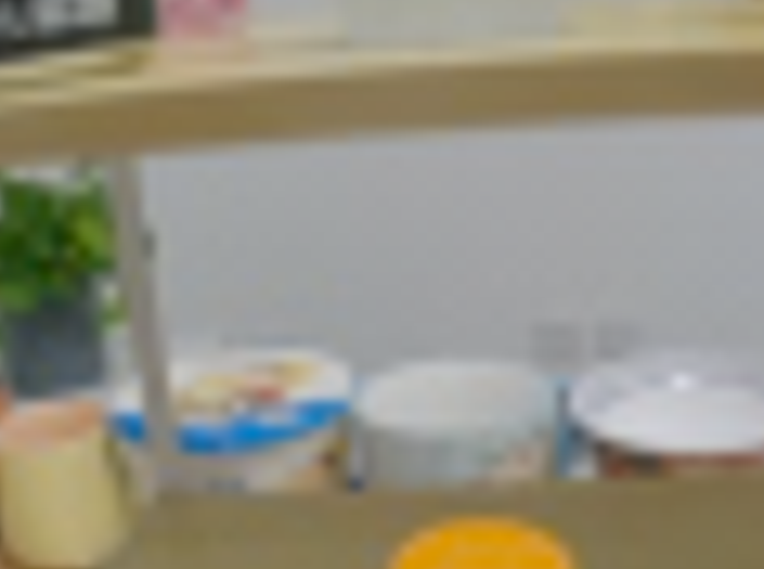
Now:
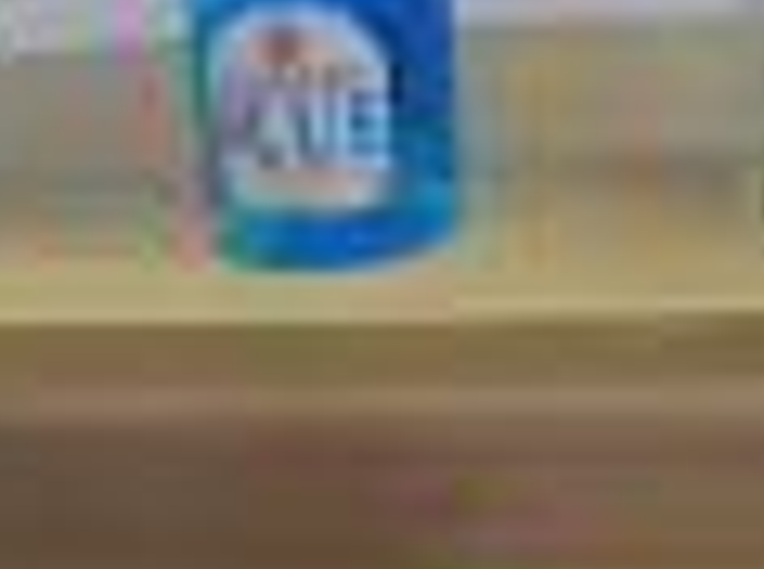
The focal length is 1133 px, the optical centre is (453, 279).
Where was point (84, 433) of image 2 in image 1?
out of view
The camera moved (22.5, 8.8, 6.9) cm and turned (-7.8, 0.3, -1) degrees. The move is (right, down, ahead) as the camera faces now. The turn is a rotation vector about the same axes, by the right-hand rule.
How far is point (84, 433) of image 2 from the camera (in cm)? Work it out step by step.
Match in image 1: out of view, so can't triangulate
Estimated depth ≈ 43.3 cm
